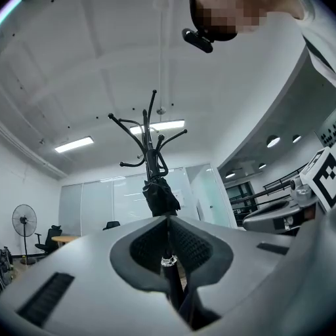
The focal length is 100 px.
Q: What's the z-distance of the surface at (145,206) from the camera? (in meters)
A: I'd say 2.539 m.
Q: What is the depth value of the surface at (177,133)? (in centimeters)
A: Estimated at 49.7 cm.
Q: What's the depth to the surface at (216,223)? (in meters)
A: 2.757 m, roughly.
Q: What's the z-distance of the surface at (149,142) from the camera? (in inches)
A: It's about 17.5 in away.
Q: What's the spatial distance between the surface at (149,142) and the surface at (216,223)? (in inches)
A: Just about 134.9 in.
